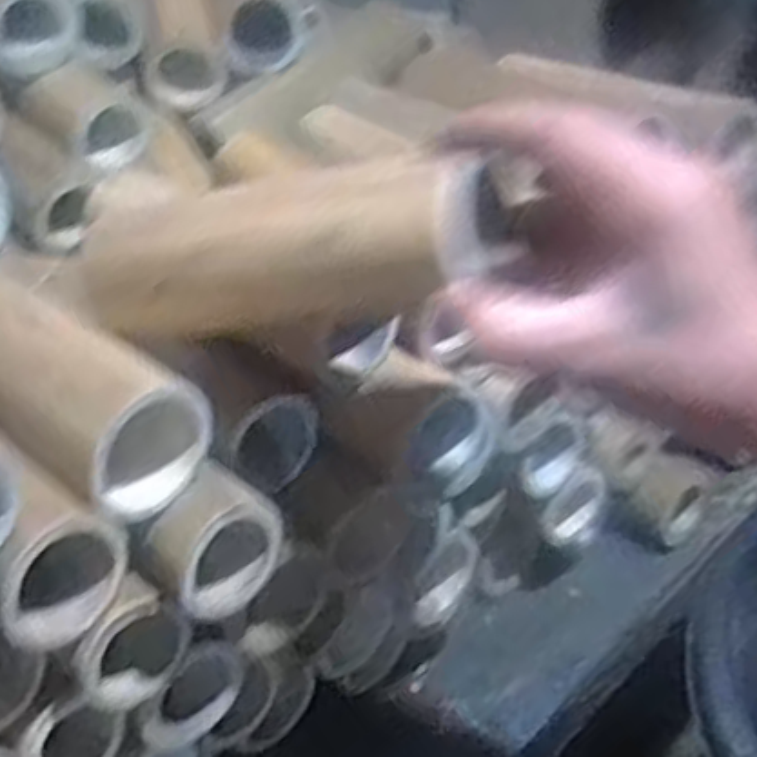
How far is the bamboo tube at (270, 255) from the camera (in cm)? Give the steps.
Endpoints: (78, 283), (500, 221)
Actual size ≈ 16.5 cm
Size in the image = √((500 - 78)² + (283 - 221)²) = 427 px
Focal length ≈ 1080 px
Depth = focal length · actual size / size in the image = 1080 · 16.5 / 427 = 41.7 cm
